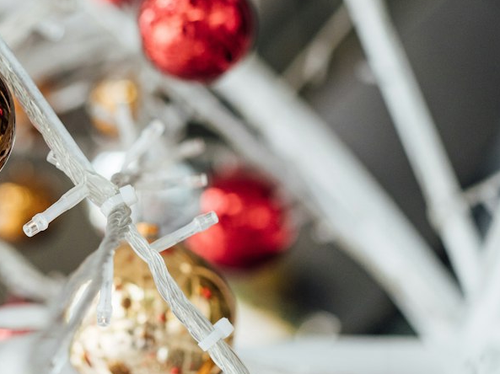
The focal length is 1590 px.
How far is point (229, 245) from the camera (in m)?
0.992
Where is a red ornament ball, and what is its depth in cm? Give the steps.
Position in the image: (196, 24)
Edges: (140, 32), (254, 16)
Apparent size = sqrt((254 - 140)^2 + (32 - 16)^2) = 115 px
Real size ≈ 5.8 cm
Distance = focal length * real size / apparent size = 1590 * 5.8 / 115 = 80.2 cm
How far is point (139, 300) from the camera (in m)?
0.705
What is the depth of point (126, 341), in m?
0.702
